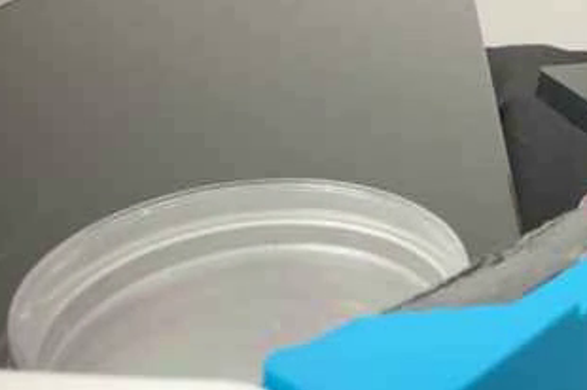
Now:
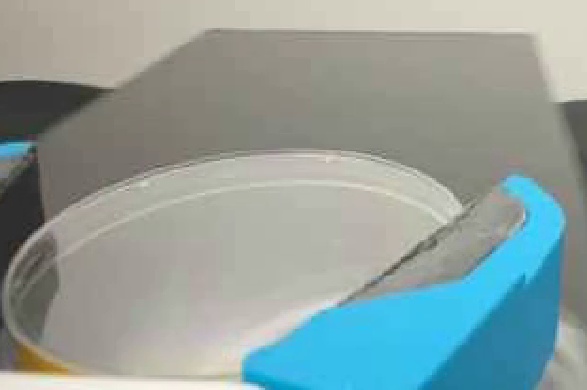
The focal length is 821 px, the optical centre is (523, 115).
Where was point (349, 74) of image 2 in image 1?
[259, 6]
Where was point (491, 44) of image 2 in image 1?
out of view
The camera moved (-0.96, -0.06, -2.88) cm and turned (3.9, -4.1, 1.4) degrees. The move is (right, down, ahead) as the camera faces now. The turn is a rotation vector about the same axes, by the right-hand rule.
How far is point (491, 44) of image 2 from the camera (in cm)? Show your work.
In image 1: out of view, so can't triangulate
Depth ≈ 61.8 cm
